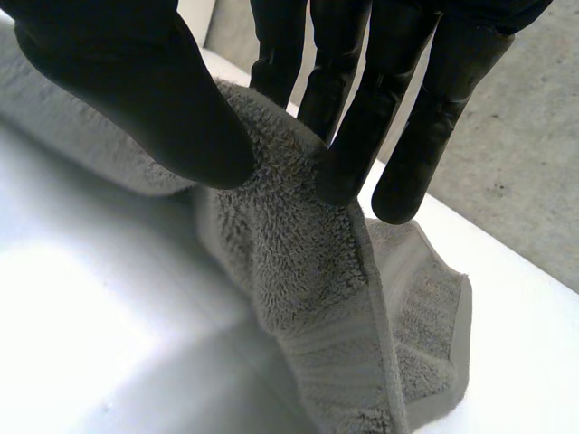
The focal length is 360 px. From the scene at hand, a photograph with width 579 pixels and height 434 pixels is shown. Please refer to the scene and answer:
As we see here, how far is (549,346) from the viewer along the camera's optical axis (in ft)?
1.38

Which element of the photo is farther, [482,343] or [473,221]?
[473,221]

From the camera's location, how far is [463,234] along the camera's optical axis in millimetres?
575

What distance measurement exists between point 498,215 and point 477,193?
5.0 centimetres

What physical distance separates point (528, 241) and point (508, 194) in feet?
0.28

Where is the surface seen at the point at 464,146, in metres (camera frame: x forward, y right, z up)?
(0.619, 0.311, 0.117)

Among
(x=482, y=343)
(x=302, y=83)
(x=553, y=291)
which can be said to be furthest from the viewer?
(x=302, y=83)

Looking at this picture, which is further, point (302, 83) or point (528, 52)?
point (302, 83)

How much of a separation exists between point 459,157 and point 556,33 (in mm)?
218

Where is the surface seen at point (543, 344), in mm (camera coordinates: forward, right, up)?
(418, 304, -155)

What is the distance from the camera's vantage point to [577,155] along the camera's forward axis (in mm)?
528

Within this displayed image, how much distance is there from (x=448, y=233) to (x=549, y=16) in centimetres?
34.9

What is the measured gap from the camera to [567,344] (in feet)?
1.43

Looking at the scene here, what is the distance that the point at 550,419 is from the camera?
1.098 feet

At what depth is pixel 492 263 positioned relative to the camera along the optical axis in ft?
1.74

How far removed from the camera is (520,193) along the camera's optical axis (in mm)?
581

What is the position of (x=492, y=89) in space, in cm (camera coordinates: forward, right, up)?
(57.8, 33.7, 20.3)

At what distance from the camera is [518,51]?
54.7 centimetres

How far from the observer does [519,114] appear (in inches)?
22.12

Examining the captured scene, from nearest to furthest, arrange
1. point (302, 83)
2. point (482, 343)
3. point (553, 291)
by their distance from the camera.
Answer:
1. point (482, 343)
2. point (553, 291)
3. point (302, 83)

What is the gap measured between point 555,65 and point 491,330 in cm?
40.9

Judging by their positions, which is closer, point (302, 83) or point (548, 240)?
point (548, 240)

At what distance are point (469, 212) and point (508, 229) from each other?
0.07 m
